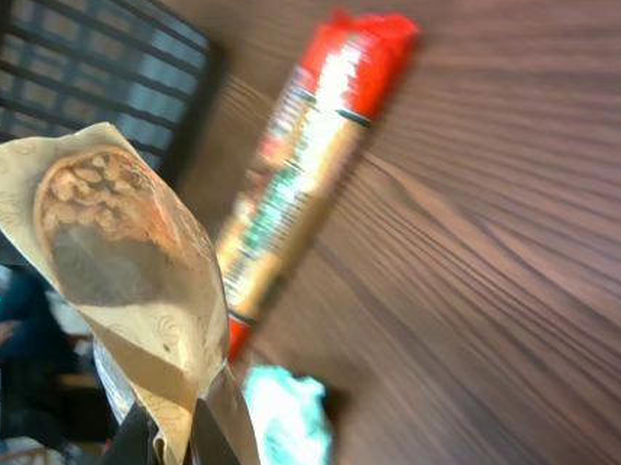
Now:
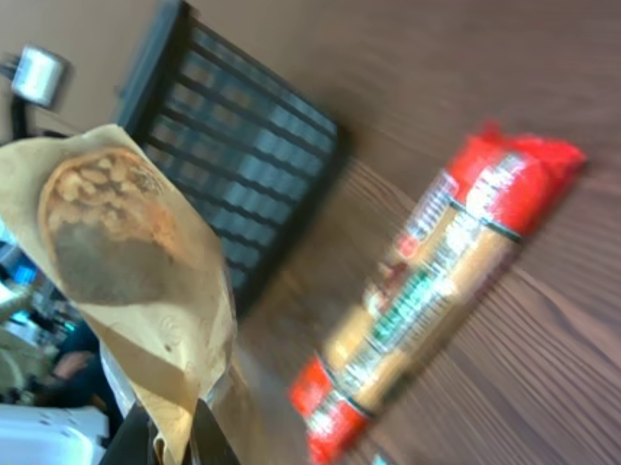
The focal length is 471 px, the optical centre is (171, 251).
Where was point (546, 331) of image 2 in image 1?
[393, 210]
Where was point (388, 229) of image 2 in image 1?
[257, 136]
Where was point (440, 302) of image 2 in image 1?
[303, 198]
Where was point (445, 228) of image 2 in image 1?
[300, 122]
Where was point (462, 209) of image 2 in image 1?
[315, 100]
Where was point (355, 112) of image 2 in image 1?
[228, 26]
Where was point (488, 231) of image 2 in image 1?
[340, 119]
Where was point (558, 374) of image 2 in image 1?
[403, 249]
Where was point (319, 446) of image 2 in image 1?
hidden
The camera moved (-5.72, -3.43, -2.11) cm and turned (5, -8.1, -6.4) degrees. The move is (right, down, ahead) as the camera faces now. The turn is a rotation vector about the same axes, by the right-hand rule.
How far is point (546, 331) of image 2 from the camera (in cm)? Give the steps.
Same point in image 1: (393, 210)
Lens distortion: small
With the camera's turn undone = (393, 210) rotated by (-5, 8.1, 6.4) degrees = (481, 280)
Shift in x = 481 − 546 = -65 px
Pixels from centre = 481 − 171 = 310 px
Depth = (focal length × move right − pixels from centre × move ahead) / shift = (471 × (-5.72) − 310 × (-2.11)) / (-65) = (-2694.12 − (-654.1)) / (-65) = -2040.02 / (-65) = 31.4 cm
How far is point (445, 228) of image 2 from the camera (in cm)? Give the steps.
Same point in image 1: (300, 122)
Lens distortion: small
With the camera's turn undone = (300, 122) rotated by (-5, 8.1, 6.4) degrees = (384, 179)
Shift in x = 384 − 445 = -61 px
Pixels from centre = 384 − 171 = 213 px
Depth = (focal length × move right − pixels from centre × move ahead) / shift = (471 × (-5.72) − 213 × (-2.11)) / (-61) = (-2694.12 − (-449.43)) / (-61) = -2244.69 / (-61) = 36.8 cm
